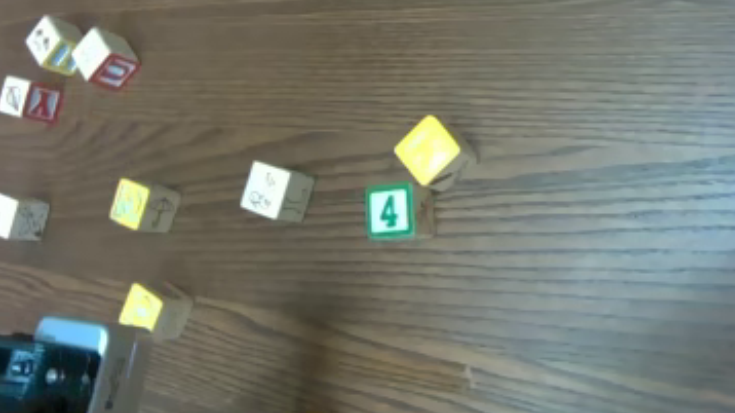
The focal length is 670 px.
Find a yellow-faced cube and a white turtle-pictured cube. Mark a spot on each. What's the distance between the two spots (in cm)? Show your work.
Yellow-faced cube: pixel (434, 155), depth ≈ 36.9 cm
White turtle-pictured cube: pixel (276, 198), depth ≈ 41.0 cm
Offset across the image ≈ 10.0 cm
Depth offset = 41.0 - 36.9 = 4.1 cm
Straight-line distance = √(offset across the image² + depth offset²) = √(10.0² + 4.1²) = 10.8 cm
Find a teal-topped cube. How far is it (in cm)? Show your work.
Position in the image: (399, 202)
Edges: (399, 183), (399, 239)
Apparent size = 239 - 183 = 56 px
Actual size ≈ 3.1 cm
Depth = focal length × actual size / apparent size = 670 × 3.1 / 56 = 37.1 cm
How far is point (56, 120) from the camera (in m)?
0.543
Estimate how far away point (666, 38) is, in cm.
35.7
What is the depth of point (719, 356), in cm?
32.8
